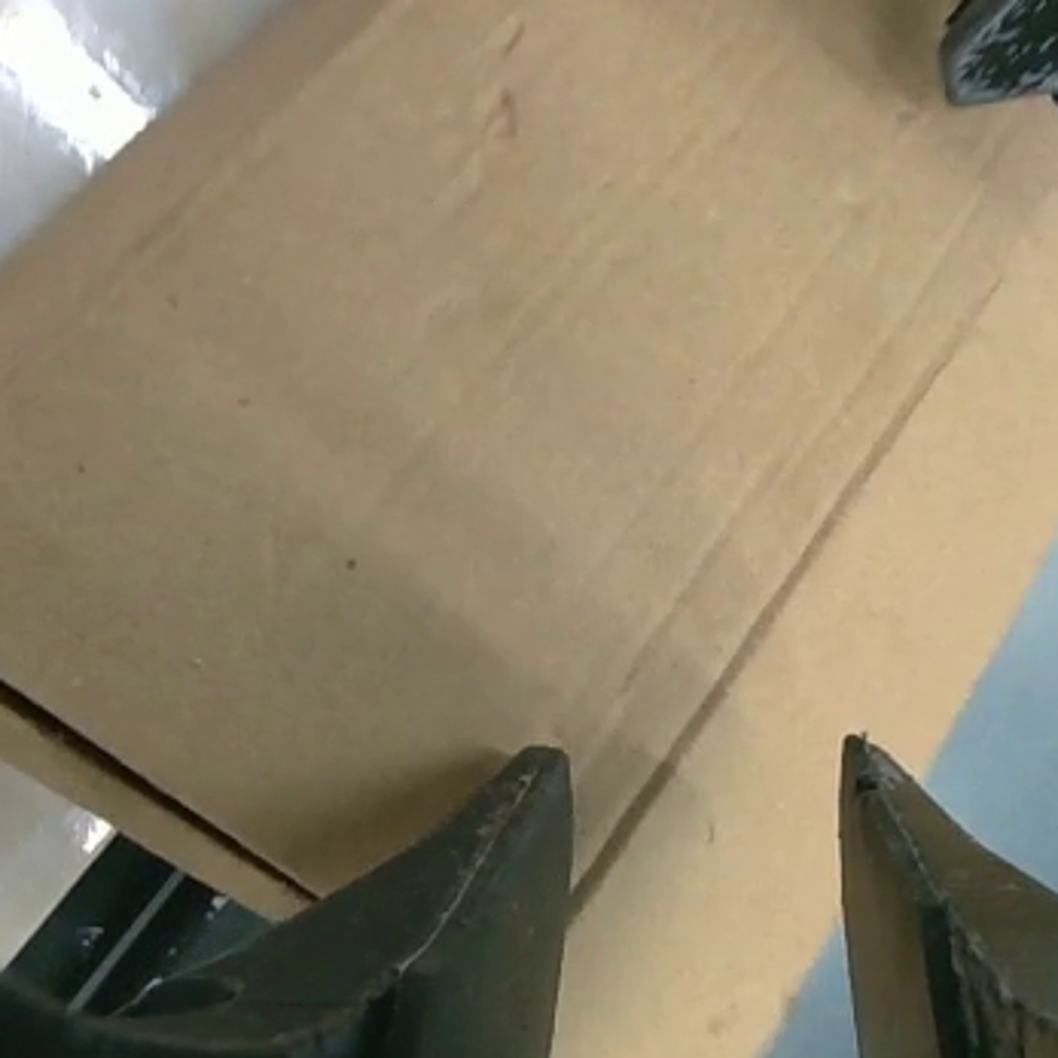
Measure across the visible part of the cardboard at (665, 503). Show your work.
Physical span ≈ 14.4 cm
Edge pixels: (165, 116), (949, 723)
Span in pixels = √((949 - 165)² + (723 - 116)²) = 992 px
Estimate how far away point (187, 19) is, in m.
0.19
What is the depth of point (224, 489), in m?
0.13
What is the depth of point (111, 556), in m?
0.12
